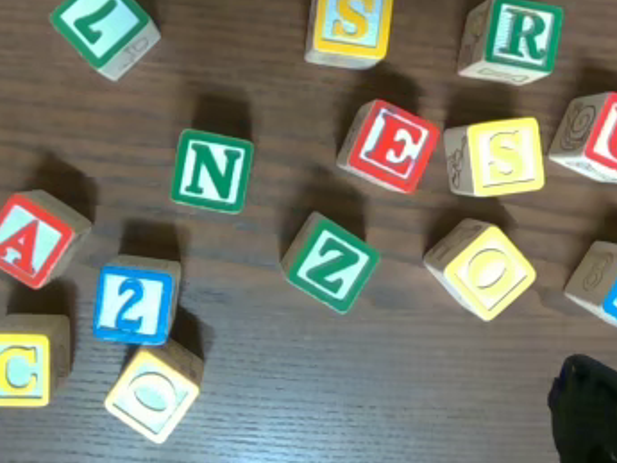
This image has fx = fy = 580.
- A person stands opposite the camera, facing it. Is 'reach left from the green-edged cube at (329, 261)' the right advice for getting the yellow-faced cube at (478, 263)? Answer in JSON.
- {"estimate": "yes"}
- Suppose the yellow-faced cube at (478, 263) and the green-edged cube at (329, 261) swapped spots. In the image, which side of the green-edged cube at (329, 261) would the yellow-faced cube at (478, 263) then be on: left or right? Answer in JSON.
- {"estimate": "left"}
